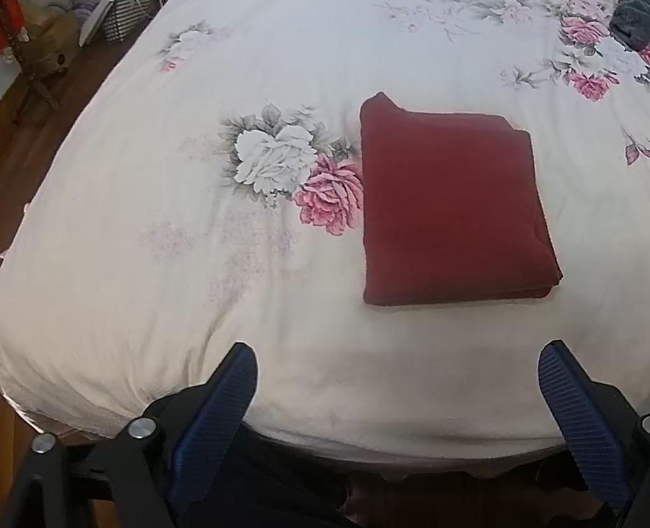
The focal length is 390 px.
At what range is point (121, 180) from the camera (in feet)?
1.946

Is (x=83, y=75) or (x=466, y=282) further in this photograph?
(x=83, y=75)

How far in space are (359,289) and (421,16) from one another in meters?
0.702

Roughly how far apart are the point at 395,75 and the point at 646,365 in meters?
0.637

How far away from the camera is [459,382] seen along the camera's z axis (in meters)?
0.405

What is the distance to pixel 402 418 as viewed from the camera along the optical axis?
404 mm

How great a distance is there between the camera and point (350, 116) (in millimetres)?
597

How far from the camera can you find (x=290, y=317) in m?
0.457

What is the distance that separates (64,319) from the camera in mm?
488

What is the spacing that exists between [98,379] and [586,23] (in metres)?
1.241

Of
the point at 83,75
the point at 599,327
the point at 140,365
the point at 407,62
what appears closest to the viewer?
the point at 599,327

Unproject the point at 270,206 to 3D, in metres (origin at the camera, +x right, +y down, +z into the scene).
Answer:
(-0.076, -0.077, 0.529)

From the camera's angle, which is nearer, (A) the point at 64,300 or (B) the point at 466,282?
(B) the point at 466,282

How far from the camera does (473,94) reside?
608 millimetres

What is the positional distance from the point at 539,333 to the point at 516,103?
0.413 metres

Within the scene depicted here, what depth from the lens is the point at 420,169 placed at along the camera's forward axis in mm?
489

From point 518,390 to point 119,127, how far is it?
2.612ft

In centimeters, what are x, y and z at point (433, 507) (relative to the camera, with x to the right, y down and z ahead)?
(21.8, 56.1, 74.4)

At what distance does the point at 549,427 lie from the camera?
37.6cm

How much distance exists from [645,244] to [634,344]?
0.158 meters

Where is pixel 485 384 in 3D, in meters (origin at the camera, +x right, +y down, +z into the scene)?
(0.175, 0.139, 0.399)

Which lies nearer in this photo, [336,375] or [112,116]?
[336,375]

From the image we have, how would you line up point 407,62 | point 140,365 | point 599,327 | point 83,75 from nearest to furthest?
point 599,327, point 140,365, point 407,62, point 83,75
